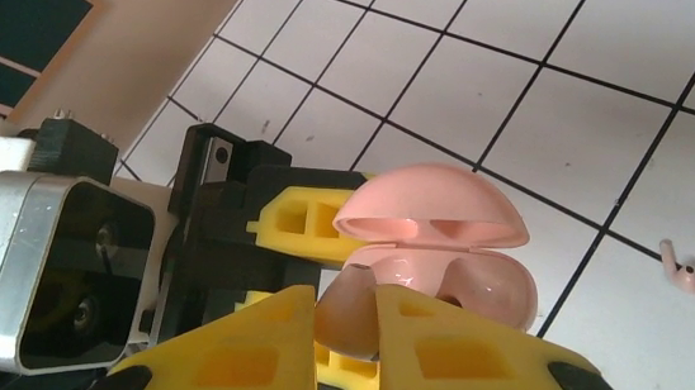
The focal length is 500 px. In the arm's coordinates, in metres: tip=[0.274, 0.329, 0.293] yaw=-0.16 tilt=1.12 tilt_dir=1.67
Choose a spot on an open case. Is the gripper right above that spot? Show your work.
Open case: pixel (462, 269)
Where the gripper would land: (348, 315)
Error right in the image ≈ 0.016 m
Error up in the image ≈ 0.014 m
Image right, in the arm's axes = (cos(yaw), sin(yaw)) = (cos(-0.16), sin(-0.16)) = (0.987, -0.159)
Image up, in the arm's axes = (-sin(yaw), cos(yaw)) = (0.159, 0.987)
Move = error right * image right + error up * image up = 0.016 * (0.987, -0.159) + 0.014 * (0.159, 0.987) = (0.018, 0.011) m
Target = tip + move = (0.274, 0.329) + (0.018, 0.011) = (0.292, 0.340) m
Length of the move = sqrt(0.018^2 + 0.011^2) = 0.021 m
Lined up (within 0.02 m)? 0.021 >= 0.02, so no
